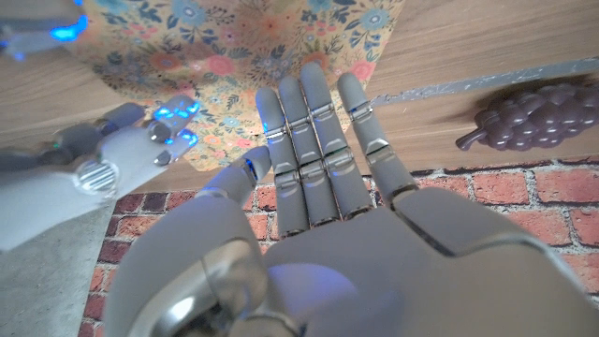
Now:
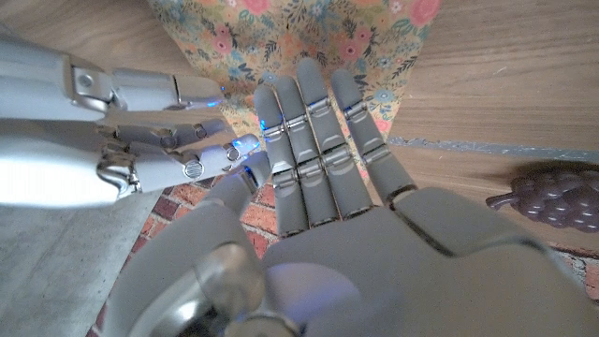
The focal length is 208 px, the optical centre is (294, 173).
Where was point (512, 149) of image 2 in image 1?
[474, 82]
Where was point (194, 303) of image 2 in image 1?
moved
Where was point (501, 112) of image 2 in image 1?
[464, 42]
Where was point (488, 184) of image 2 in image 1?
[452, 126]
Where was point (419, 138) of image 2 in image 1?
[381, 94]
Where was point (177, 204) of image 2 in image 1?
[129, 242]
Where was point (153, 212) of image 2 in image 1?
[100, 260]
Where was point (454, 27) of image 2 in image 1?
out of view
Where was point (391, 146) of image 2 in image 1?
hidden
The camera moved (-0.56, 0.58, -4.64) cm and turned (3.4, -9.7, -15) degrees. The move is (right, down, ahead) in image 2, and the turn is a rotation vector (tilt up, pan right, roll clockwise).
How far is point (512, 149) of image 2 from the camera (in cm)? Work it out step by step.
Match in image 1: (474, 82)
Lens distortion: small, but non-square pixels can throw off triangulation
Depth by eye ~ 23.0 cm
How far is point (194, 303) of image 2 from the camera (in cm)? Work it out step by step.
Match in image 1: it moved, so can't triangulate
Depth by eye ~ 5.1 cm
